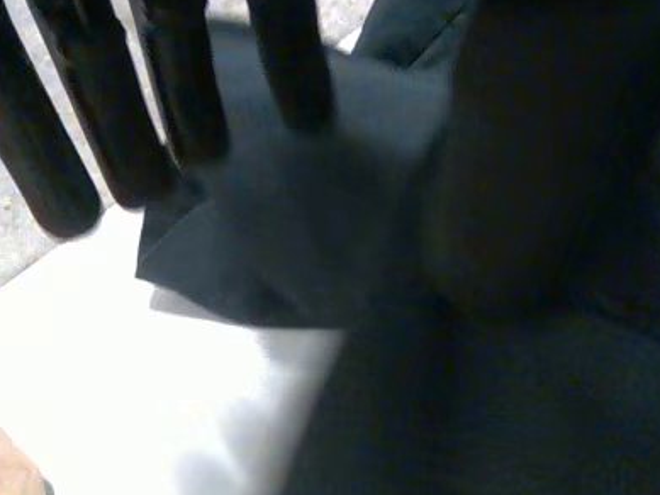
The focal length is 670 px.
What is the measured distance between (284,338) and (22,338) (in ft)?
0.74

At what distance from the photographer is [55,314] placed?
0.39m

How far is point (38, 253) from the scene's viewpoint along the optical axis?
53.7 centimetres

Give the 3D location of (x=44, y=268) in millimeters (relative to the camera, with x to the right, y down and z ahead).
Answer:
(-222, 16, 500)

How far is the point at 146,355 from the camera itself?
0.29 metres

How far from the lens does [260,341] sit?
250mm

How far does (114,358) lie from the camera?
0.981 feet

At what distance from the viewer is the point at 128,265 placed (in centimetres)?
40.1

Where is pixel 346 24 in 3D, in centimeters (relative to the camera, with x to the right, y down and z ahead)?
(1.5, -21.3, 64.8)

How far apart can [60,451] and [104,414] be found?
22 mm

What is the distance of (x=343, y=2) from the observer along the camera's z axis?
25.27 inches

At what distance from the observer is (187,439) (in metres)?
0.22

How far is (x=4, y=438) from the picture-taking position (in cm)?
24.1

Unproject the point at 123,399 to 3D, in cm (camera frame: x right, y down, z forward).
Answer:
(-8.4, 6.2, 26.3)
